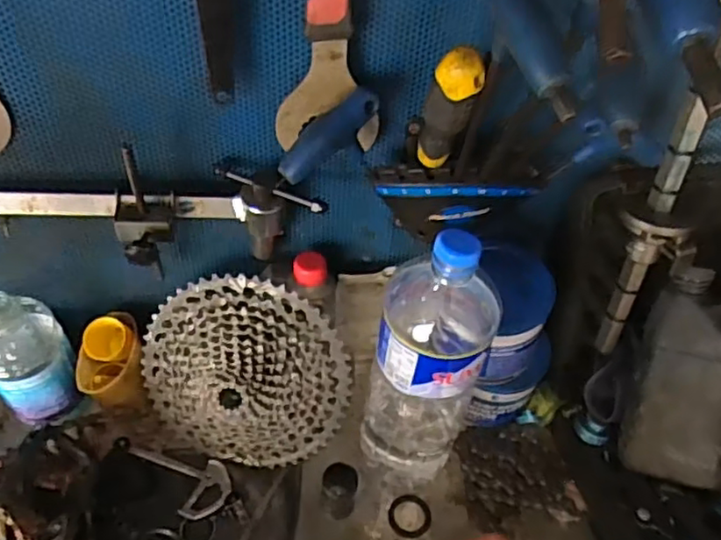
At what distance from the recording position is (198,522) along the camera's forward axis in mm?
593

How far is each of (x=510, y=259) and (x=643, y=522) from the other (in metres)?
0.263

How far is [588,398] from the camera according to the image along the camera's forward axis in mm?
635

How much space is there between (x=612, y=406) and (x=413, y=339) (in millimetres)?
277

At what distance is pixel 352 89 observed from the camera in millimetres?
464

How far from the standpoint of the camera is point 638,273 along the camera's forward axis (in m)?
0.563

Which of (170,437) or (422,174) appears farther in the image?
(170,437)

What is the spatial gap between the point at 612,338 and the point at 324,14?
1.322 feet

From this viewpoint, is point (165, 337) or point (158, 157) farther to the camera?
point (165, 337)

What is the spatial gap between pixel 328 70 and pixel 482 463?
1.372 feet

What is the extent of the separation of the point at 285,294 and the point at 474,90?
264 millimetres

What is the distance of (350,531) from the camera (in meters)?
0.614

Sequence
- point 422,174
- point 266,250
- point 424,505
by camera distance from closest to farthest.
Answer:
1. point 422,174
2. point 266,250
3. point 424,505

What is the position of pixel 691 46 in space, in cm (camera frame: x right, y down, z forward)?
(14.2, -9.6, 27.6)

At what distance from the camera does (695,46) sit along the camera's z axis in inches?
10.79

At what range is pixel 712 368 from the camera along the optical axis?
543 mm

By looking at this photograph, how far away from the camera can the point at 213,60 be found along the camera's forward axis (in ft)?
1.430

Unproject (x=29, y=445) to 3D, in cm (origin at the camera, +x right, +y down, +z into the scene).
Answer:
(-27.9, 14.8, 54.4)

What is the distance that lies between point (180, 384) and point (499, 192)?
33.9cm

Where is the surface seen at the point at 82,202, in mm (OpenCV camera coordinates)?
(-218, -53, 506)

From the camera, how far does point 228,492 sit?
0.613 metres

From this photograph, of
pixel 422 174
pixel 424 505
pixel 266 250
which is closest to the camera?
pixel 422 174

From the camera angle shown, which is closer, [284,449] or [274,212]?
[274,212]
